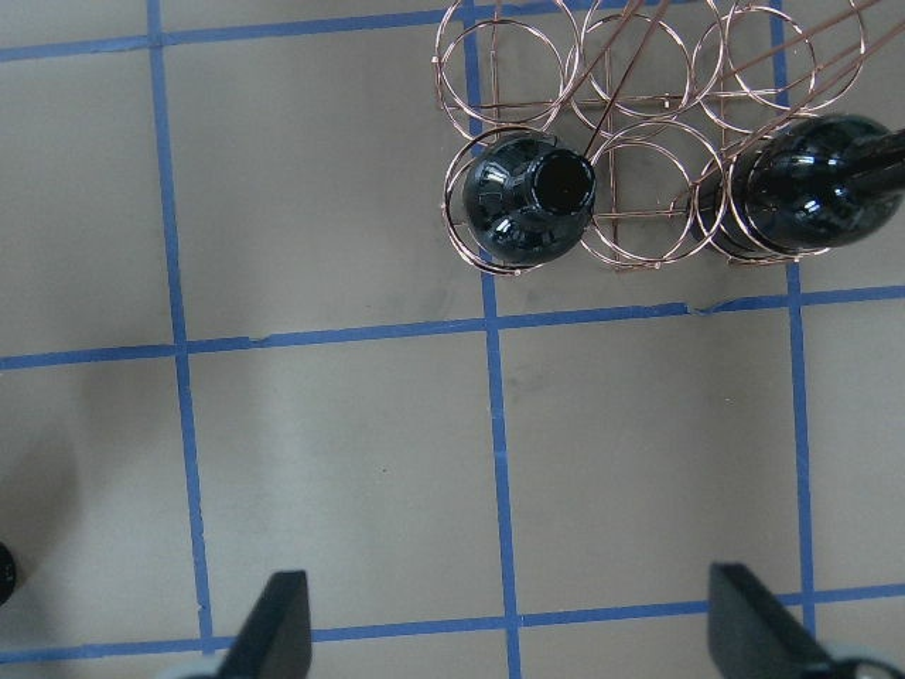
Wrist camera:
To point the jaws dead-on at the bottle at (529, 187), how much should they move horizontally and vertically in the tool frame?
a: right by 0.02 m / down by 0.11 m
b: right by 0.02 m / up by 0.11 m
b
If the hand keeps moving straight where it points, how far until the fingertips are level with the bottle at (529, 187)?
a: 0.30 m
b: 0.18 m
c: 0.11 m
c
